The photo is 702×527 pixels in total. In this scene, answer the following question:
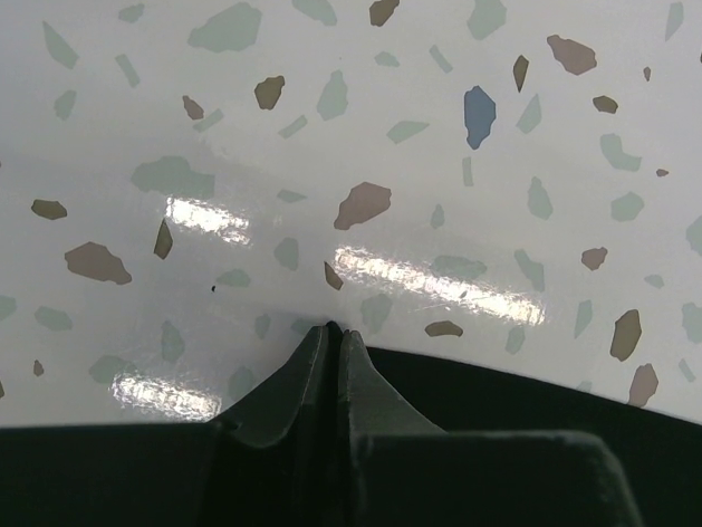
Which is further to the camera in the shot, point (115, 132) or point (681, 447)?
point (681, 447)

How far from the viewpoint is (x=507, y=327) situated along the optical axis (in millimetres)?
160

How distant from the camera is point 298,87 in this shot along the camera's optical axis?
0.482 feet

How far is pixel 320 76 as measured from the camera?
0.485ft

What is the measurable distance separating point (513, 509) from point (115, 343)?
0.477 feet

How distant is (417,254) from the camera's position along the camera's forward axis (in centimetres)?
15.5

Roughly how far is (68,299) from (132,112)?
0.064 m

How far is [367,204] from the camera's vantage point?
15.2cm

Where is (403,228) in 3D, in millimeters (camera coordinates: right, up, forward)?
(19, 12, 154)

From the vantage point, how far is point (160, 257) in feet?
0.474

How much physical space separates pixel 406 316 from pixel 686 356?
0.388 feet

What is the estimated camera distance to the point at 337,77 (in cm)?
14.8

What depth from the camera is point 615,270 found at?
0.165 metres

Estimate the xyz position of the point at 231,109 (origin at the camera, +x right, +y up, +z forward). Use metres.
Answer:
(-0.040, 0.051, 0.145)

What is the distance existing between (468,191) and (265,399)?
106mm

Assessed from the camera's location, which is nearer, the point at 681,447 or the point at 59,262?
the point at 59,262

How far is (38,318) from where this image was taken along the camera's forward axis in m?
0.141

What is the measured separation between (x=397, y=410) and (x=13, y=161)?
141mm

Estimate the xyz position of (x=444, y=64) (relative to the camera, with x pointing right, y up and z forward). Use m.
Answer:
(0.033, 0.070, 0.153)

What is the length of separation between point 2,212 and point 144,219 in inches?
1.67

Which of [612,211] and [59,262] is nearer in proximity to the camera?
[59,262]
